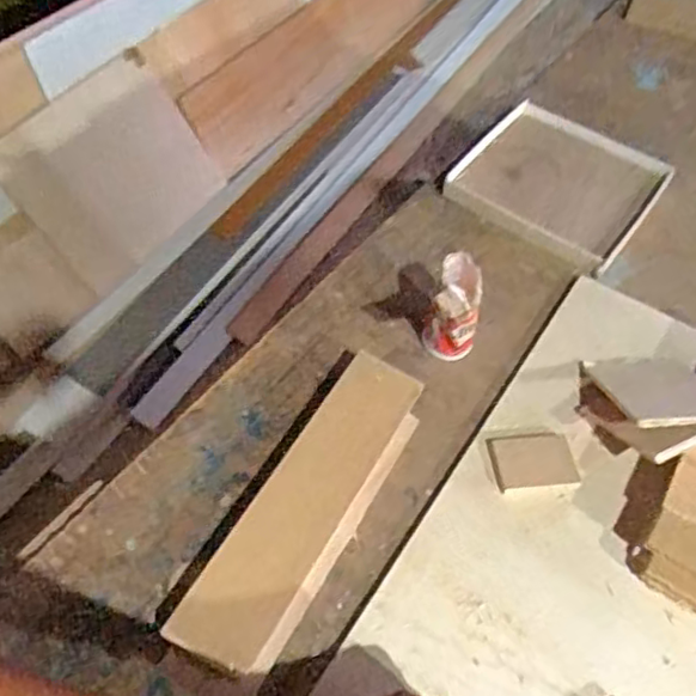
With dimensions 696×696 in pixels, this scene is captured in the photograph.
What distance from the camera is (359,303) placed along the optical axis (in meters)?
0.625

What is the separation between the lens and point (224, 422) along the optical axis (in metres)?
0.549

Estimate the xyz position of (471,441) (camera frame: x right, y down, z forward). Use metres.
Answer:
(0.091, 0.069, 0.547)

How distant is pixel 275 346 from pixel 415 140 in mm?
1310

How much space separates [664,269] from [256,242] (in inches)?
40.83

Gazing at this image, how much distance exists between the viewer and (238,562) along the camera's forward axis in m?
0.461

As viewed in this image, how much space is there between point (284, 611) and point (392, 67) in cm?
162.5

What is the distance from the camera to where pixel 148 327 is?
1.438 metres

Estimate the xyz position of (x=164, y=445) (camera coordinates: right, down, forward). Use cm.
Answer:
(-13.2, 7.0, 53.5)

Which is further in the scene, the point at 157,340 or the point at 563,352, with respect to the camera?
the point at 157,340

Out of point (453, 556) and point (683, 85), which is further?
point (683, 85)

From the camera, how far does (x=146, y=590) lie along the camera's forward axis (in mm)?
472

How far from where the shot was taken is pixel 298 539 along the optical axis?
476mm

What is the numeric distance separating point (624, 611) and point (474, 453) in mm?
141

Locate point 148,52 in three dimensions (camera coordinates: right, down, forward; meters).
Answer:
(-0.375, -0.557, 1.400)

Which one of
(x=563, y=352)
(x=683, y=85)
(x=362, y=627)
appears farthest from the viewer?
(x=683, y=85)

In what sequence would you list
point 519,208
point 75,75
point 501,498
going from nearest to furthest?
point 501,498, point 519,208, point 75,75

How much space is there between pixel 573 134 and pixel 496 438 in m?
0.369

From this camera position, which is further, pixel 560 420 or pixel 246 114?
pixel 246 114

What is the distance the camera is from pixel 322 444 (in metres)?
0.513

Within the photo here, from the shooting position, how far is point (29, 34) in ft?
4.044

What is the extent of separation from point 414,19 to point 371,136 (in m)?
0.349

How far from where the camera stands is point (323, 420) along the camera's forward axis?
0.524m
